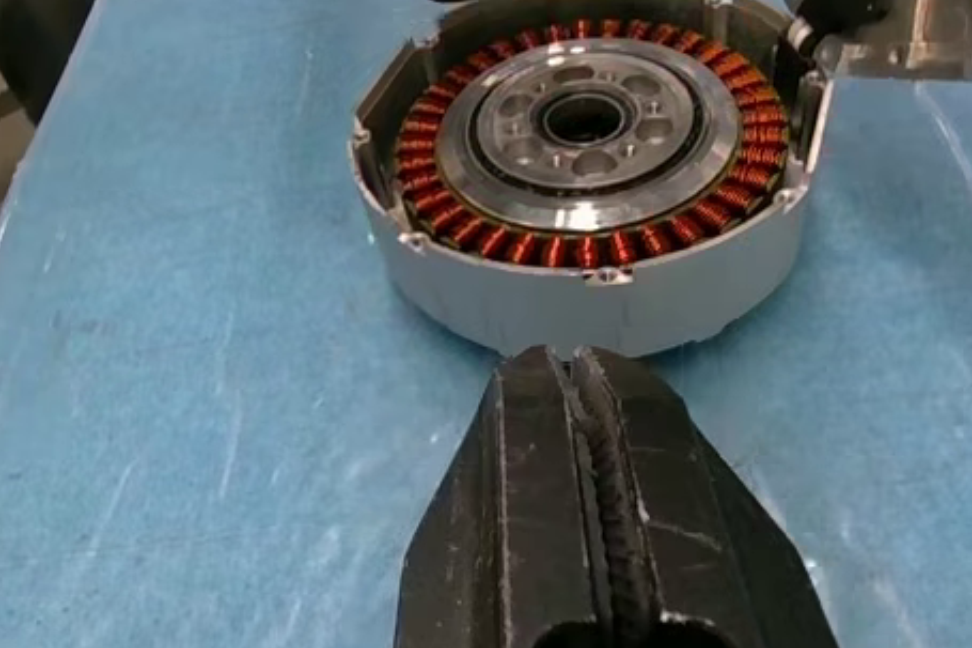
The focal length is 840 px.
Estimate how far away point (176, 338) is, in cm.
19.8
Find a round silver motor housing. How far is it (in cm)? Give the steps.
Location: (665, 302)
Edges: (353, 163), (814, 163)
Size in the image = 814 - 353 = 461 px
Actual size ~ 8.6 cm
Depth = focal length * actual size / size in the image = 840 * 8.6 / 461 = 15.7 cm
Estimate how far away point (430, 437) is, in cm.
17.0
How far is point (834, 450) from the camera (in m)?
0.152
